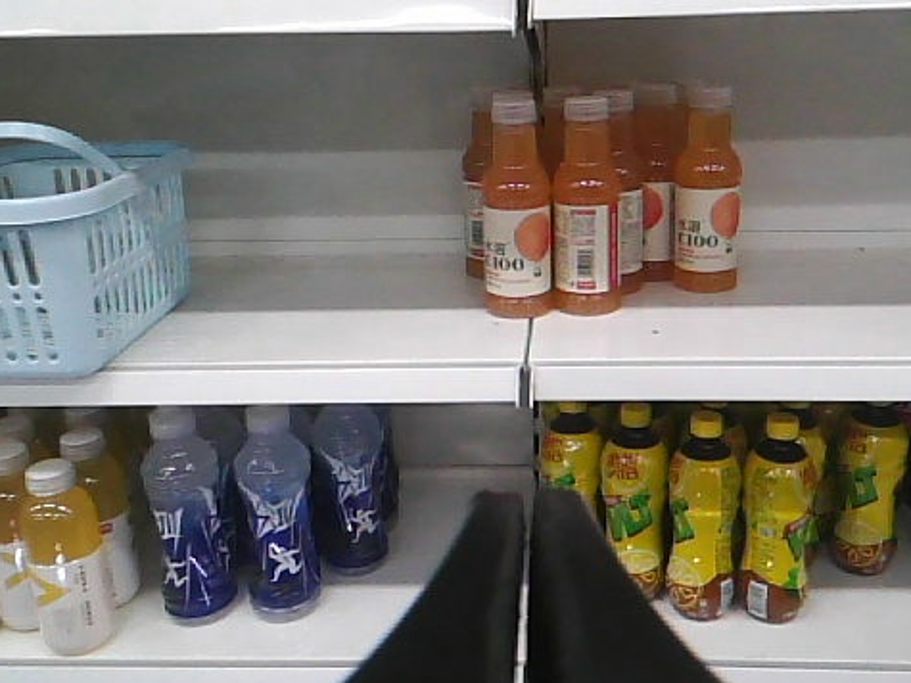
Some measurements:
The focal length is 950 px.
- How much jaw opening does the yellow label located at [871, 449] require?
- ~2.1 inches
